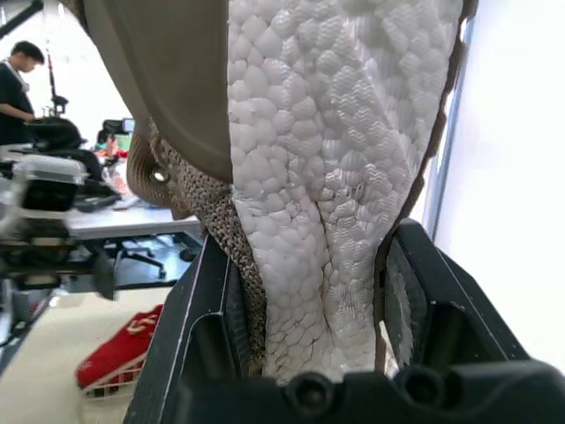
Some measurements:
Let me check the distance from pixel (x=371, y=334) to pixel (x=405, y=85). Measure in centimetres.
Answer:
6.1 cm or so.
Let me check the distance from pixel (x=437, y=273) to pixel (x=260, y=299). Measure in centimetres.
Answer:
3.7 cm or so.
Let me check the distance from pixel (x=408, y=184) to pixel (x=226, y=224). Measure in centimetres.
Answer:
3.9 cm or so.
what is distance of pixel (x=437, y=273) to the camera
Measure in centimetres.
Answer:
Estimated at 6.6 cm.
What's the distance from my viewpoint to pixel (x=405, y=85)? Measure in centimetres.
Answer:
About 6.6 cm.
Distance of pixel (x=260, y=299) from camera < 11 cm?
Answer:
yes
